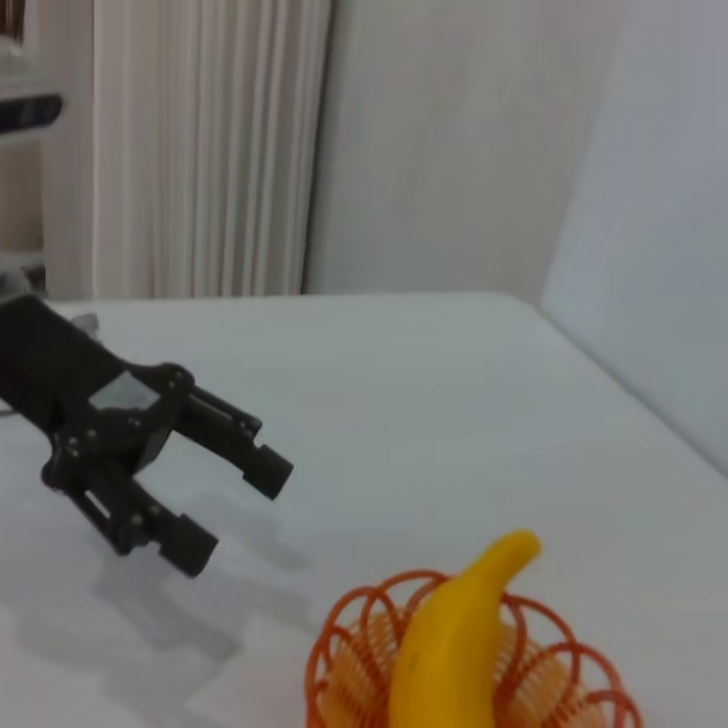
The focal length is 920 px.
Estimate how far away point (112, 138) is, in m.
1.926
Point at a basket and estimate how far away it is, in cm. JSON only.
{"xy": [557, 686], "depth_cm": 36.5}
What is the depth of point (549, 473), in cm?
54.9
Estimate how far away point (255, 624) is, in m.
0.424
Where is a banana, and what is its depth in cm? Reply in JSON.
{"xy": [443, 678], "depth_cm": 33.3}
